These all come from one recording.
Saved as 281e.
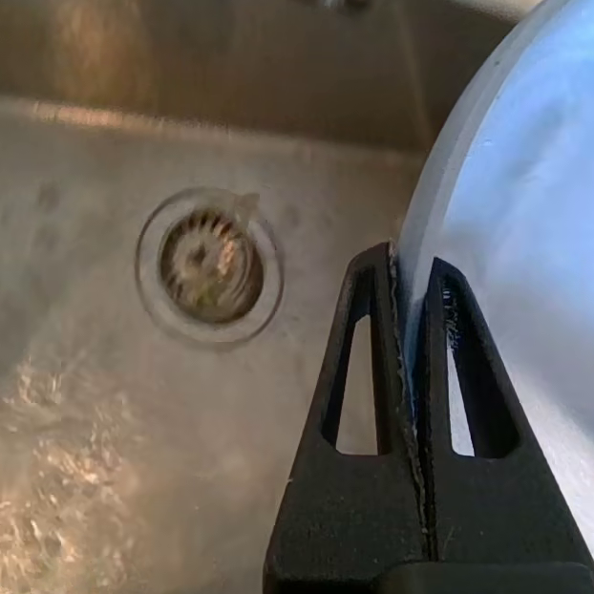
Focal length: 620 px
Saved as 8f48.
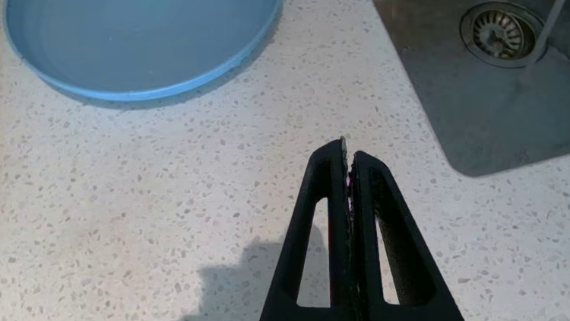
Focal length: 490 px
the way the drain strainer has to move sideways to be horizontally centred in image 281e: right.
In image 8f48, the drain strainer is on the right.
